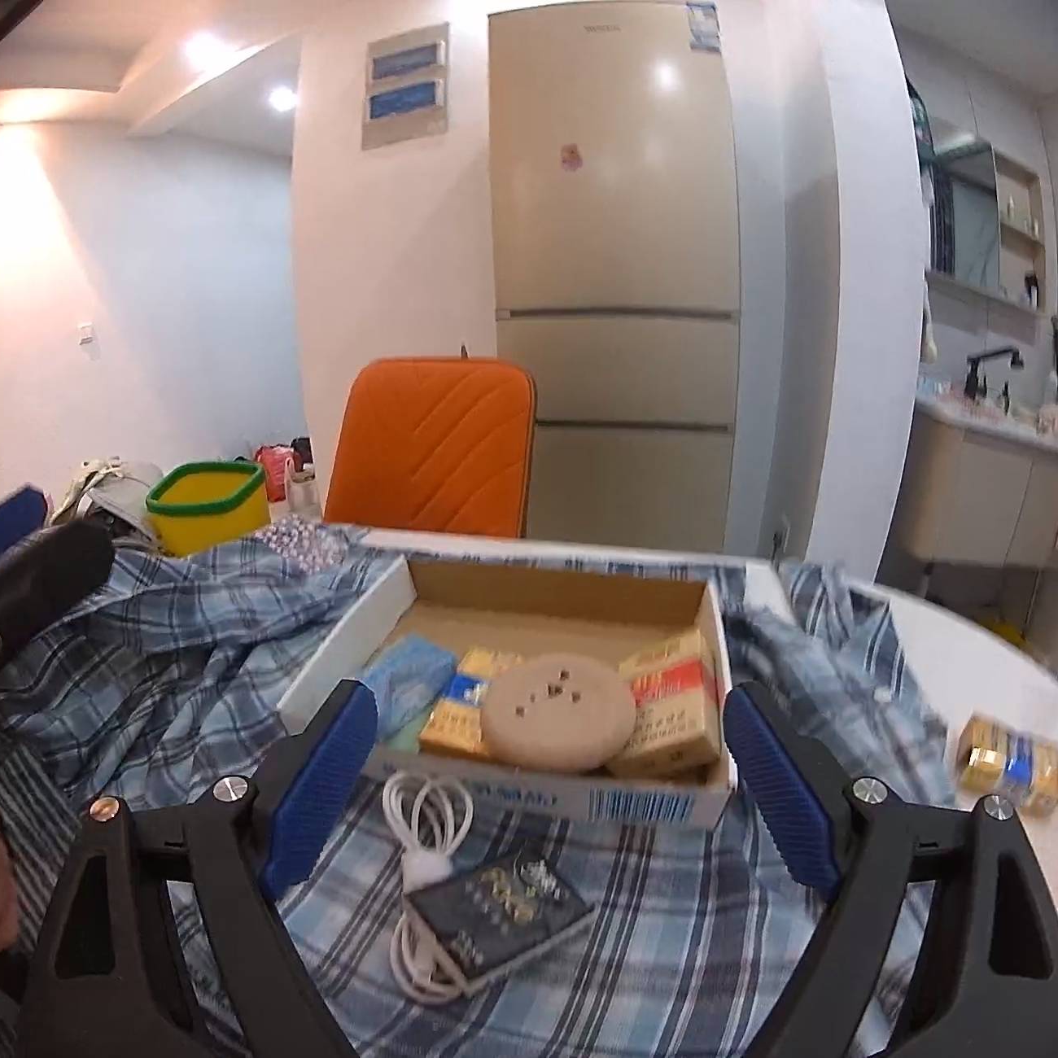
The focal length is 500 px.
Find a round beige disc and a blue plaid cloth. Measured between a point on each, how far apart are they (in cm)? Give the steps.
Round beige disc: at (557, 710), depth ~ 25.0 cm
Blue plaid cloth: at (150, 696), depth ~ 26.0 cm
Offset in the image plane ~ 28.8 cm
Depth offset = 26.0 - 25.0 = 1.0 cm
Total distance = sqrt(offset in the image plane**2 + depth offset**2) = sqrt(28.8**2 + 1.0**2) = 28.8 cm
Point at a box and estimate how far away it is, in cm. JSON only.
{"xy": [526, 611], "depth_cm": 39.0}
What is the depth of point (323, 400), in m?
1.69
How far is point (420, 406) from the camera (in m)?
0.60
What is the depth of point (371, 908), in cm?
17.7
